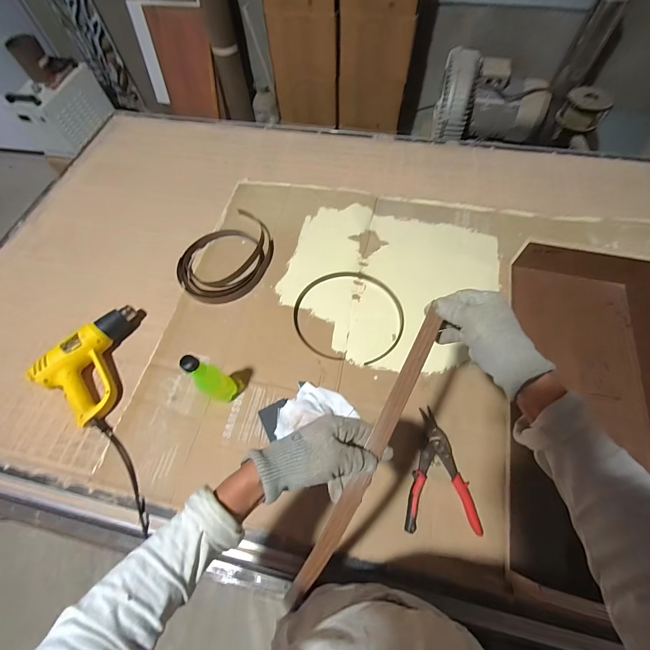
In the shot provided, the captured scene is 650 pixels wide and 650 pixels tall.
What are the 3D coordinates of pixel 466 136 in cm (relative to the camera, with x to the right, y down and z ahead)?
(72.8, -97.0, 164.1)

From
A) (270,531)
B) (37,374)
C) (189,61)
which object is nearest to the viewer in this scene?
(270,531)

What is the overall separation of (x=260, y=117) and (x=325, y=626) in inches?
95.46

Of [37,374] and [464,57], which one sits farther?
[464,57]

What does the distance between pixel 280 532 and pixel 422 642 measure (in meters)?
0.379

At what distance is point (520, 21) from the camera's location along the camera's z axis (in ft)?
5.262

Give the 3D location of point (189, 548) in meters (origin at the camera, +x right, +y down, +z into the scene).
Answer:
(-0.126, 0.207, 0.296)

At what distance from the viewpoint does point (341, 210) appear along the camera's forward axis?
0.962 meters

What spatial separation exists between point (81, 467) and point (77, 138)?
1960 millimetres

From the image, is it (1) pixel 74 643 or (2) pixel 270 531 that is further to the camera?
(2) pixel 270 531

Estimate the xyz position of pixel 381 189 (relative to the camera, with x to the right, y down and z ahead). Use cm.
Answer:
(18.7, -44.7, 105.2)

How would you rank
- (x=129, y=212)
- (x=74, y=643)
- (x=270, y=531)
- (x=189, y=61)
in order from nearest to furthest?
1. (x=74, y=643)
2. (x=270, y=531)
3. (x=129, y=212)
4. (x=189, y=61)

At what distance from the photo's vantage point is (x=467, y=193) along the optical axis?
3.352ft

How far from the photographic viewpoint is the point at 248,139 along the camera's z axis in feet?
3.712

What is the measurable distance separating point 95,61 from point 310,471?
2.710 metres

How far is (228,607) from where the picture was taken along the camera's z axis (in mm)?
1093

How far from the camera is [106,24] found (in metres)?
1.774

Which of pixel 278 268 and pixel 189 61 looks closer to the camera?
pixel 278 268

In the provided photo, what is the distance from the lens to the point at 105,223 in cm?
97.4

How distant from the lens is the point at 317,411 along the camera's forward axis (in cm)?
68.9

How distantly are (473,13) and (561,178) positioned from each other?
4.357ft

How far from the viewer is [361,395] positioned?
718mm

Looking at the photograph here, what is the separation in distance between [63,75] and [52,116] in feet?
0.958
